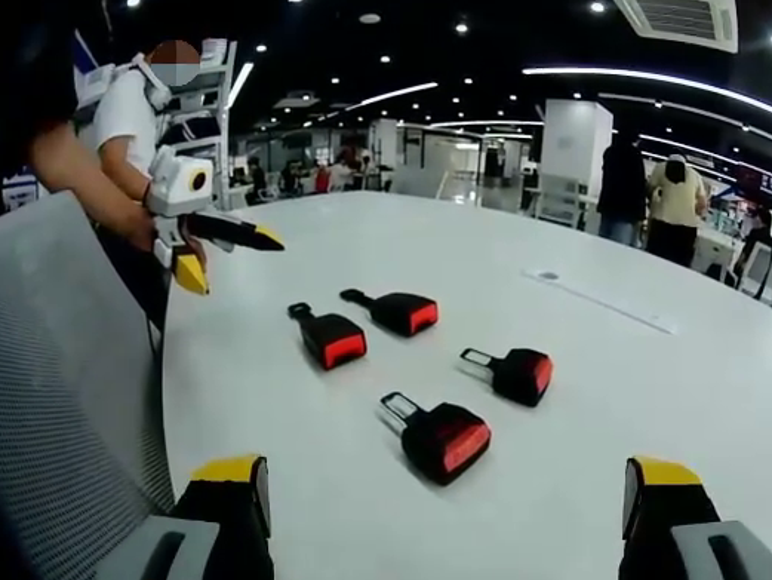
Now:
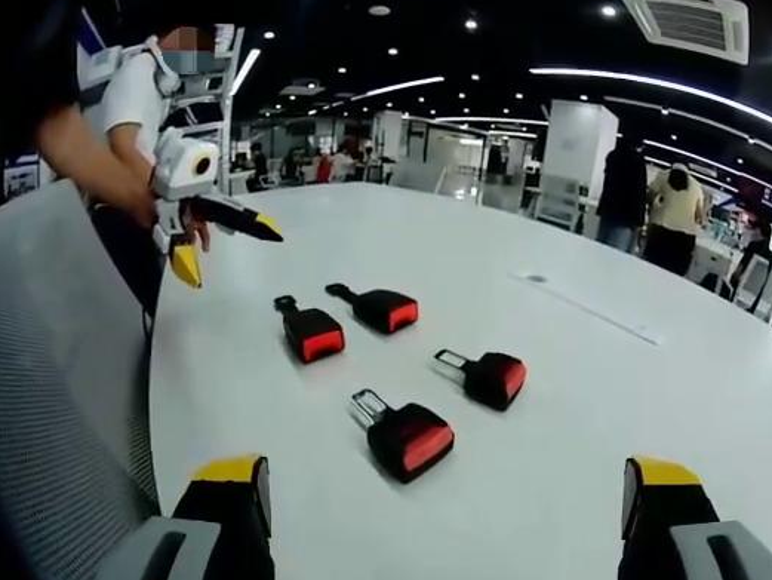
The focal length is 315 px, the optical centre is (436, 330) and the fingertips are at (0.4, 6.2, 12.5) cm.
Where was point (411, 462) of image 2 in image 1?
[451, 463]
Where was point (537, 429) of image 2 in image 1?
[568, 423]
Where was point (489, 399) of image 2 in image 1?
[519, 396]
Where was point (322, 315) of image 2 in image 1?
[341, 320]
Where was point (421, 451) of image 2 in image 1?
[459, 451]
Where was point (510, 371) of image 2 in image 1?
[538, 366]
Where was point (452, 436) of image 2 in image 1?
[489, 435]
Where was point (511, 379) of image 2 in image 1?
[540, 374]
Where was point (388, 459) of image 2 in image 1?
[426, 461]
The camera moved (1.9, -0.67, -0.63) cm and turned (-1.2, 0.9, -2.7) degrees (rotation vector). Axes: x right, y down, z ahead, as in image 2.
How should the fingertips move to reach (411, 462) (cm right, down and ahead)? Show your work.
Same point in image 1: (451, 463)
Lens distortion: small
Corrected for the turn = (451, 463) rotated by (1.2, -0.9, 2.7) degrees = (440, 456)
Shift in x = 440 − 411 = 29 px
Pixels from centre = 440 − 436 = 4 px
Depth = (focal length × move right − pixels from centre × move ahead) ÷ shift = (315 × 1.9 − 4 × (-0.63)) ÷ 29 = (598.5 − (-2.52)) ÷ 29 = 601.02 ÷ 29 = 20.7 cm
Right of the camera ≈ -1.7 cm
Down from the camera ≈ 9.3 cm
From the fingertips = (right, down, depth) − fingertips = (-1.7, 9.3, 20.7) − (0.4, 6.2, 12.5) = (-2.1, 3.1, 8.2) cm
Between the fingers? no
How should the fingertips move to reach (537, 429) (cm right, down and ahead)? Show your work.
Same point in image 1: (568, 423)
Lens distortion: too large to triangulate
Estimated depth ≈ 26.2 cm
Right of the camera ≈ 9.0 cm
Down from the camera ≈ 8.8 cm
From the fingertips = (right, down, depth) − fingertips = (9.0, 8.8, 26.2) − (0.4, 6.2, 12.5) = (8.6, 2.6, 13.7) cm
Between the fingers? no
